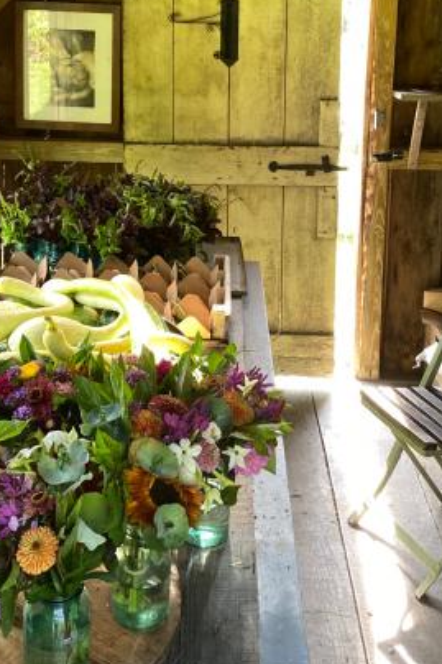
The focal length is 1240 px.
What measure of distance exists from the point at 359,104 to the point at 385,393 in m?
4.62

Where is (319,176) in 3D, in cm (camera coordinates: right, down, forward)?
(49, -76, 607)

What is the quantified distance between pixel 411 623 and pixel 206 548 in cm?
182

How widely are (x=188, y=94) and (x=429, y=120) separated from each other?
123 cm

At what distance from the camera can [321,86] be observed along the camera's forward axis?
19.7 feet

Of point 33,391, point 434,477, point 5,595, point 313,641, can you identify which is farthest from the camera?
point 434,477

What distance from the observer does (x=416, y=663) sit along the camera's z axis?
3.76 meters

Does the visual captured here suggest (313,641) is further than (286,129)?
No

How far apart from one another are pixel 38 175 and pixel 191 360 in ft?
7.89

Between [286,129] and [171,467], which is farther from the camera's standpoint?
[286,129]

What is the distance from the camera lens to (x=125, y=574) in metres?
1.97

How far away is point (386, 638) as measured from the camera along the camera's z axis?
12.8ft

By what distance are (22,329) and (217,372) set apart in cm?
94

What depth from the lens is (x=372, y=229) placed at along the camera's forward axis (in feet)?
20.9

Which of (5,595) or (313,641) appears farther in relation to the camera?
(313,641)

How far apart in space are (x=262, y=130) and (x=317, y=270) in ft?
2.47

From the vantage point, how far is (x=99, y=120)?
6246 millimetres

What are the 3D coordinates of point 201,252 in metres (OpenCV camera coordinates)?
(-0.07, -0.29, 4.46)

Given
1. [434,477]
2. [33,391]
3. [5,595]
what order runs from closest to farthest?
1. [5,595]
2. [33,391]
3. [434,477]

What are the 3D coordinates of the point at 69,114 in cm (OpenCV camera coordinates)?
(-76, -110, 623)

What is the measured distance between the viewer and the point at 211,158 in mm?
6073

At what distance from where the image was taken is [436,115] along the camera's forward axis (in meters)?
6.22

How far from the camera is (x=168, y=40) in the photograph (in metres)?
5.95
